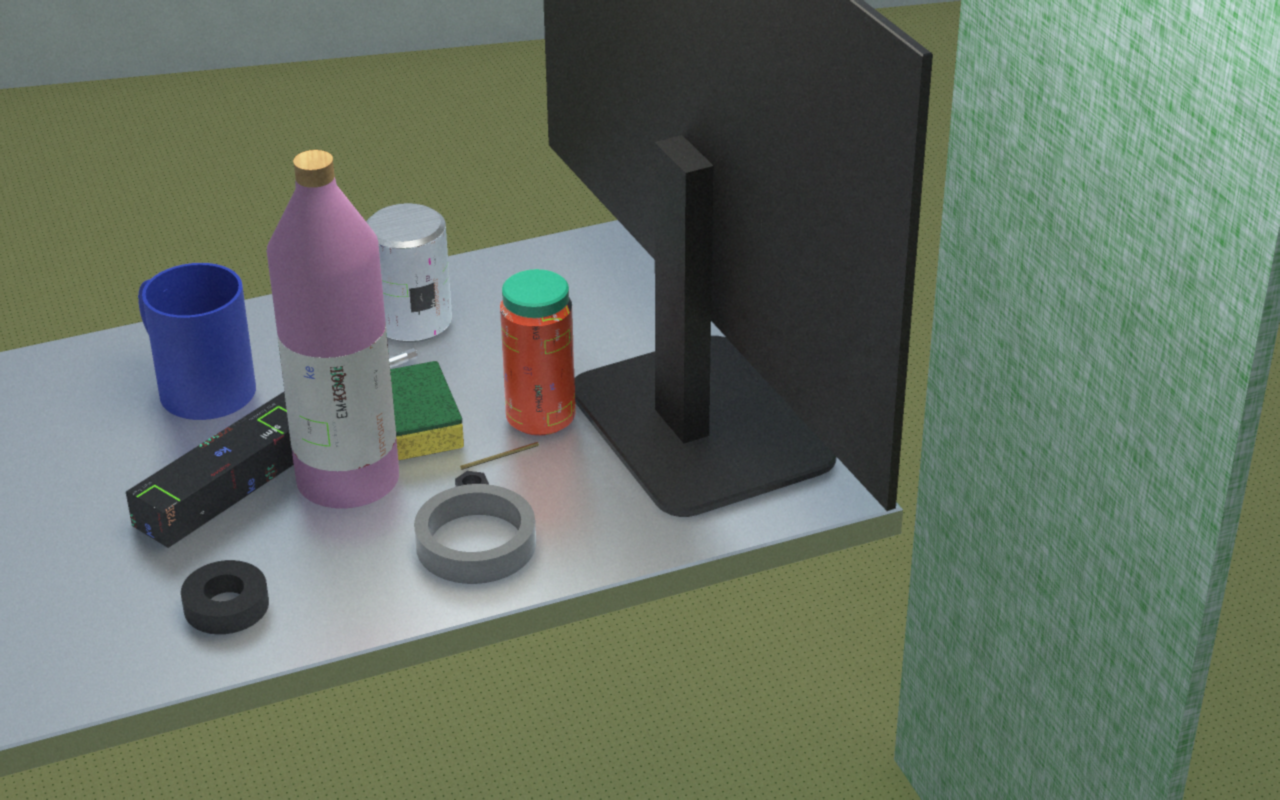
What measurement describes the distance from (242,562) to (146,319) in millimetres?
276

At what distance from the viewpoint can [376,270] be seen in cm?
173.1

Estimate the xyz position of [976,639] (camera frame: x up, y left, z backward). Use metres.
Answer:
(-0.279, -0.392, -2.541)

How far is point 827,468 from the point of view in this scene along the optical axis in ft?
6.111

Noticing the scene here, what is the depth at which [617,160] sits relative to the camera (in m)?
1.918

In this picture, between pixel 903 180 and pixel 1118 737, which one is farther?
pixel 1118 737

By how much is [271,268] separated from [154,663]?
32.0cm

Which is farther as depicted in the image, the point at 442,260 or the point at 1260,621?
the point at 1260,621

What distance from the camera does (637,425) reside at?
1.907 meters

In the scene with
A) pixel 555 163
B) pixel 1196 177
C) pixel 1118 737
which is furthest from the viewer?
pixel 555 163

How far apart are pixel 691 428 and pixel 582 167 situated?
284 millimetres

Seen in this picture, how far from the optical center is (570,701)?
9.720ft

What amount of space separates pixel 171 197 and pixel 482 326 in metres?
2.131

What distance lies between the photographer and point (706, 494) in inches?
72.01

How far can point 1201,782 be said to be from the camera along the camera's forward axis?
2835mm

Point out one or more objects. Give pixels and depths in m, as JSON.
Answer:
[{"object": "monitor", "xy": [751, 232], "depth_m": 1.707}]

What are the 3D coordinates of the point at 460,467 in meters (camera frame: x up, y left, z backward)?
(-0.058, 0.154, -1.874)

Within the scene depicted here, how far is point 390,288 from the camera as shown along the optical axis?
6.535 ft
